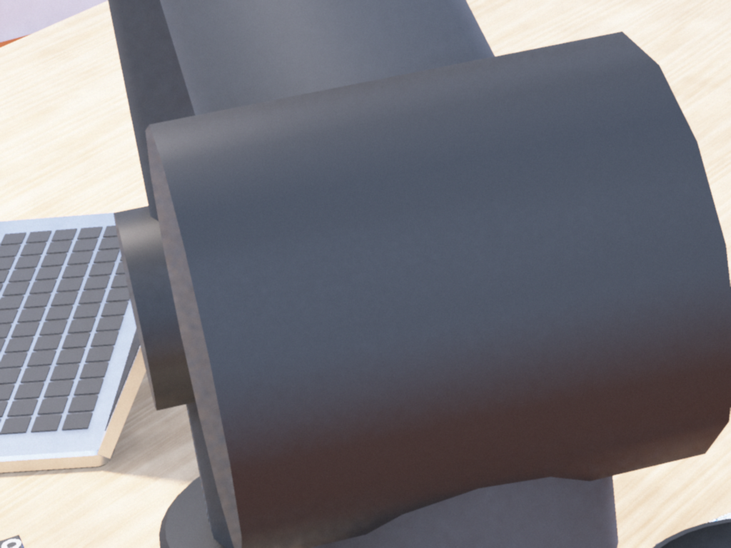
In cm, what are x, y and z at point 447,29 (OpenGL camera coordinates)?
(1.9, 5.7, -41.7)

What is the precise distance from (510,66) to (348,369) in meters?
0.08

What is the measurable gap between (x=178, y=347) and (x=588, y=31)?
82.4cm

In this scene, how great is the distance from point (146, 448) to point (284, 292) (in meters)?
0.73

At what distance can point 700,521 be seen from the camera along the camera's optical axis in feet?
3.08

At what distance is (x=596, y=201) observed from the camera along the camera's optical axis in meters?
0.36

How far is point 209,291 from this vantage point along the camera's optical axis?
345 millimetres

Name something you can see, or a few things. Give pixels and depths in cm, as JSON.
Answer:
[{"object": "laptop", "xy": [64, 343], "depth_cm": 115.1}]

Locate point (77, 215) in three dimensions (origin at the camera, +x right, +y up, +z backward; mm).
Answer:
(-214, 43, -1315)

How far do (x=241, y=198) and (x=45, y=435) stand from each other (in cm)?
73.4

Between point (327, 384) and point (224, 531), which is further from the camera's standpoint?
point (224, 531)

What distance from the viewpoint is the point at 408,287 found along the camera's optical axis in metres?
0.35

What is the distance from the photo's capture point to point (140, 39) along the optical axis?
784mm

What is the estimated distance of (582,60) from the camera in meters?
0.38

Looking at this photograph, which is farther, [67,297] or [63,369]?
[67,297]

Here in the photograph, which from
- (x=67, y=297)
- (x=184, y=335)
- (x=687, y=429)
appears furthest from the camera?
(x=67, y=297)

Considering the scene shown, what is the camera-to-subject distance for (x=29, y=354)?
114.5cm

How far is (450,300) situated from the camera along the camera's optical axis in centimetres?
35.0
